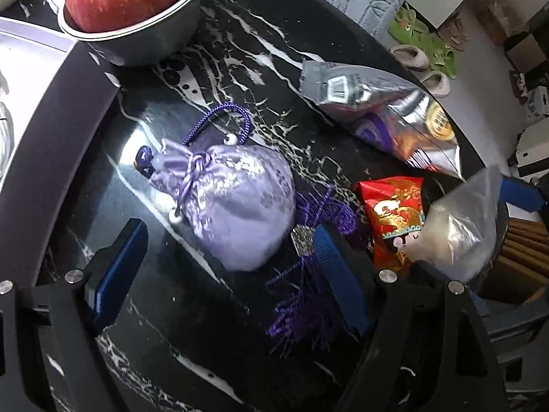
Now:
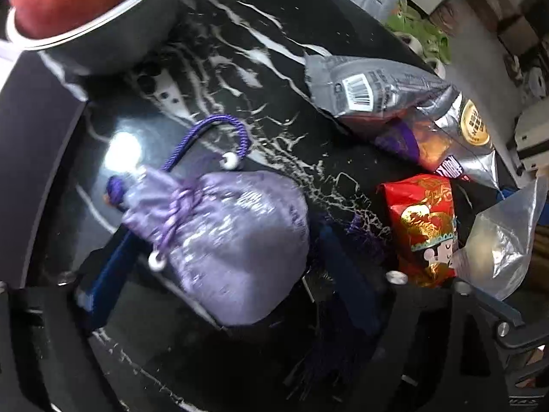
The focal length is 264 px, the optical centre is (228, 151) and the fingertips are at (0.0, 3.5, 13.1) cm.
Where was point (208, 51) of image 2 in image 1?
[223, 53]
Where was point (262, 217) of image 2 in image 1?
[255, 175]
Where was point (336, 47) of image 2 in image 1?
[328, 56]
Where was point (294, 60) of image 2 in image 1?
[293, 64]
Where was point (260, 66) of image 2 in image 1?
[264, 68]
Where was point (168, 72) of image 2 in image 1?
[189, 68]
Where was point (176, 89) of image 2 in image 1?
[195, 82]
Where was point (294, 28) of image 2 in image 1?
[295, 38]
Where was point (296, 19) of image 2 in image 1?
[296, 30]
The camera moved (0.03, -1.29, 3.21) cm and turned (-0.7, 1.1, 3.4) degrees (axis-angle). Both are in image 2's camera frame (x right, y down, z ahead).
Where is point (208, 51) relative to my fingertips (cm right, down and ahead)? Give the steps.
In image 1: (223, 53)
Lens distortion: small
Corrected for the turn = (223, 53) rotated by (0.7, -1.1, -3.4) degrees = (212, 50)
Disparity in x = 212 - 208 = 4 px, too small to triangulate
Depth by eye ≈ 14.2 cm
Right of the camera ≈ -1.1 cm
Down from the camera ≈ -5.7 cm
From the fingertips = (right, down, depth) - fingertips = (-1.1, -5.7, 14.2) - (0.0, 3.5, 13.1) = (-1.1, -9.2, 1.1) cm
Would the fingertips close on that exact spot? no
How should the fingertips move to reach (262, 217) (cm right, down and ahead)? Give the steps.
In image 1: (255, 175)
Lens distortion: small
Corrected for the turn = (255, 175) rotated by (0.7, -1.1, -3.4) degrees = (251, 170)
Disparity in y = 170 - 217 = -47 px
Pixels from centre = 170 - 151 = 19 px
Depth = (focal length × move down - pixels from centre × move ahead) / disparity = (264 × (-1.29) - 19 × 3.21) / (-47) = (-340.56 - 60.99) / (-47) = -401.55 / (-47) = 8.5 cm
Right of the camera = (x - centre x) × depth / focal length = (262 - 228) × 8.5 / 264 = 1.1 cm
Down from the camera = (y - centre y) × depth / focal length = (217 - 151) × 8.5 / 264 = 2.1 cm
From the fingertips = (right, down, depth) - fingertips = (1.1, 2.1, 8.5) - (0.0, 3.5, 13.1) = (1.1, -1.4, -4.6) cm
Would the fingertips close on that exact spot? no
